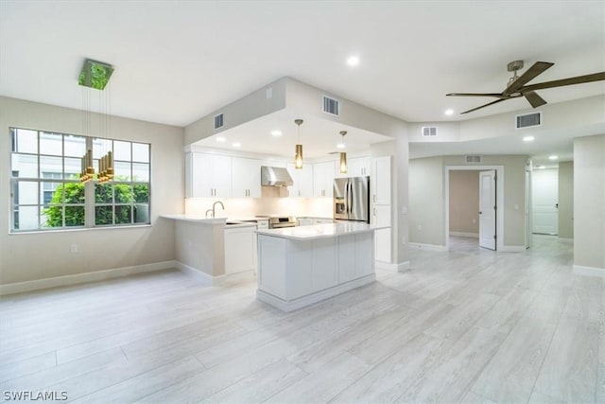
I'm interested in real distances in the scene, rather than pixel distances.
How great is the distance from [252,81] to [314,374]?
3242 millimetres

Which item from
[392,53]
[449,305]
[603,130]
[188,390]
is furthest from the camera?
[603,130]

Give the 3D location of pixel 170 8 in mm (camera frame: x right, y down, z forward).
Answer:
(-1031, -1515, 2182)

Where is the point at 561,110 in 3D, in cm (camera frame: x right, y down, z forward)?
(405, -144, 437)

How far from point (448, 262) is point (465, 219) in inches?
185

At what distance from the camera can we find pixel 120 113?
4.80 m

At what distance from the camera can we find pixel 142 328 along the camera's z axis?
297 cm

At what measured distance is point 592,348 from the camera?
101 inches

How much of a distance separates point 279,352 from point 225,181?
13.2ft

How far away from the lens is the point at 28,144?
14.2ft

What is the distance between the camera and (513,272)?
204 inches

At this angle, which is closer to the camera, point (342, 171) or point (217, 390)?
point (217, 390)

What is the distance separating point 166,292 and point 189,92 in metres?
2.91

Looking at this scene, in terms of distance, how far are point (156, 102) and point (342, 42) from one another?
3.10m

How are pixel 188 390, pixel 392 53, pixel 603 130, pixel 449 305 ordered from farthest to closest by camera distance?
pixel 603 130 → pixel 449 305 → pixel 392 53 → pixel 188 390

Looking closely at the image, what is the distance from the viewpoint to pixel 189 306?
360 cm

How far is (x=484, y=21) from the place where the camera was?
7.76 feet

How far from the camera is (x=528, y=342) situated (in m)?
2.68

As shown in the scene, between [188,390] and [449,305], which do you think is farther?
[449,305]

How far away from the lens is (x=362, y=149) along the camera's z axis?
6031mm

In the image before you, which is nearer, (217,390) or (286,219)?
(217,390)

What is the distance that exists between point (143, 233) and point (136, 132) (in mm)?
1885

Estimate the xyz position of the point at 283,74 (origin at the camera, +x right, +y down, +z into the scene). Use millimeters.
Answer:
(-230, -1511, 3305)
